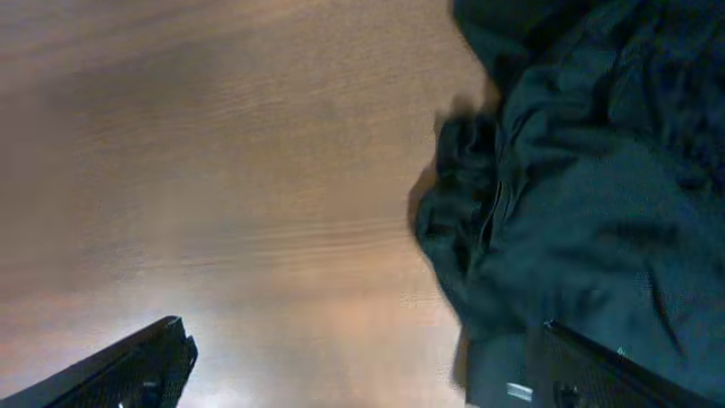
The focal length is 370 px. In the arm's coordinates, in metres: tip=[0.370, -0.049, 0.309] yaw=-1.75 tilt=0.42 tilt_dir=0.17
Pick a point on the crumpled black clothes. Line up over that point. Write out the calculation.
Crumpled black clothes: at (589, 194)
Where the gripper would land: (403, 223)
Error right in the picture ≈ 0.175 m
Error up in the picture ≈ 0.036 m
Picture right, in the arm's axes = (cos(yaw), sin(yaw)) = (cos(-1.75), sin(-1.75)) = (-0.178, -0.984)
Picture up, in the arm's axes = (-sin(yaw), cos(yaw)) = (0.984, -0.178)
Move = error right · picture right + error up · picture up = 0.175 · (-0.178, -0.984) + 0.036 · (0.984, -0.178) = (0.004, -0.179) m
Target = tip + move = (0.370, -0.049) + (0.004, -0.179) = (0.374, -0.228) m
Distance to move = √(0.004² + (-0.179)²) = 0.179 m
Already lined up (within 0.02 m)? 0.179 ≥ 0.02, so no
